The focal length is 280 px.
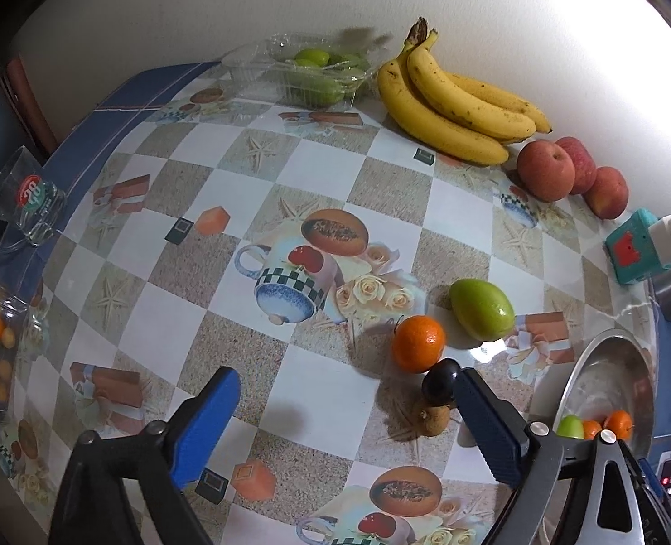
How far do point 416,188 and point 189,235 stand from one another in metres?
0.208

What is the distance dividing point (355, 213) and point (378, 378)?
13.2 centimetres

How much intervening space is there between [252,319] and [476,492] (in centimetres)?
21.9

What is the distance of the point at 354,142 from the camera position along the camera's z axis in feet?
0.871

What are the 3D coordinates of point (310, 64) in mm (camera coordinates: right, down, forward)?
(-35, -279, 295)

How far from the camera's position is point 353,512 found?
13.6 centimetres

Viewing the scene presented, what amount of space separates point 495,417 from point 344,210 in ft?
0.639

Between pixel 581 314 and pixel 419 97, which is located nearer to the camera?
pixel 581 314

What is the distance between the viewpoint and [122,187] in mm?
238

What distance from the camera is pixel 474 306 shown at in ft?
0.565

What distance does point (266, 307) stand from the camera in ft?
0.641

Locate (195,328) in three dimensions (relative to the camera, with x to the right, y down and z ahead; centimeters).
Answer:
(-10.5, 4.0, 18.6)

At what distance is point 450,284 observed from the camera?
209 millimetres

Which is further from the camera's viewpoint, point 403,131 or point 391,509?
point 403,131

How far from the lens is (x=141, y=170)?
245mm

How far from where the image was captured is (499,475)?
56 mm

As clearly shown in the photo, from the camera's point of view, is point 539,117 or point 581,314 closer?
point 581,314

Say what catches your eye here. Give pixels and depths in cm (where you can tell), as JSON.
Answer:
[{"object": "green fruit", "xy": [481, 309], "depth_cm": 16.9}, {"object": "small brown fruit", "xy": [435, 420], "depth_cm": 14.6}, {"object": "dark plum", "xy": [440, 381], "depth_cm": 14.9}, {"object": "glass mug", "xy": [27, 207]}, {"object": "bowl", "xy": [580, 379]}]
